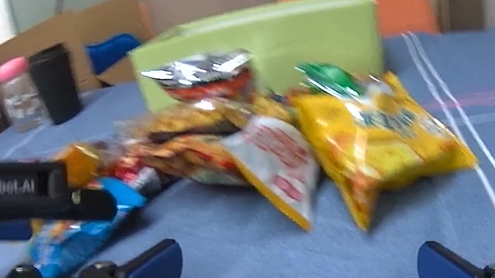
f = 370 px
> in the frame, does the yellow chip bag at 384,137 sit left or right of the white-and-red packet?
Right
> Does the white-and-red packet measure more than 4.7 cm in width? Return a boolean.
True
